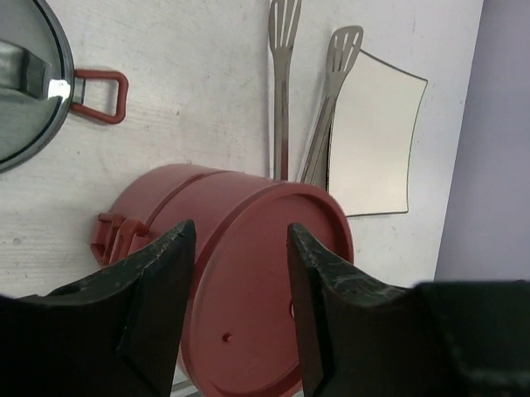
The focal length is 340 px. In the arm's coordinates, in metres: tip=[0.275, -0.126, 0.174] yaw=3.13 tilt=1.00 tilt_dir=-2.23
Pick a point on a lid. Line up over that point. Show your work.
Lid: at (25, 54)
Going straight down, the gripper lands at: (105, 190)
Offset right in the picture ≈ -0.054 m
Offset up in the picture ≈ 0.086 m
Picture right, in the arm's axes = (cos(yaw), sin(yaw)) = (cos(3.13), sin(3.13)) = (-1.000, 0.012)
Picture up, in the arm's axes = (-sin(yaw), cos(yaw)) = (-0.012, -1.000)
Move = offset right × picture right + offset up × picture up = -0.054 × (-1.000, 0.012) + 0.086 × (-0.012, -1.000) = (0.053, -0.087) m
Goal = tip + move = (0.275, -0.126) + (0.053, -0.087) = (0.328, -0.213) m
Distance to move = √(0.053² + (-0.087)²) = 0.102 m
Lined up to begin with (within 0.02 m)? 0.102 ≥ 0.02, so no
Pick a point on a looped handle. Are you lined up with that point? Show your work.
Looped handle: at (89, 74)
Going straight down, the gripper lands at: (105, 190)
Offset right in the picture ≈ -0.010 m
Offset up in the picture ≈ 0.085 m
Picture right, in the arm's axes = (cos(yaw), sin(yaw)) = (cos(3.13), sin(3.13)) = (-1.000, 0.012)
Picture up, in the arm's axes = (-sin(yaw), cos(yaw)) = (-0.012, -1.000)
Move = offset right × picture right + offset up × picture up = -0.010 × (-1.000, 0.012) + 0.085 × (-0.012, -1.000) = (0.009, -0.085) m
Goal = tip + move = (0.275, -0.126) + (0.009, -0.085) = (0.284, -0.211) m
Distance to move = √(0.009² + (-0.085)²) = 0.085 m
Lined up (within 0.02 m)? 0.085 ≥ 0.02, so no
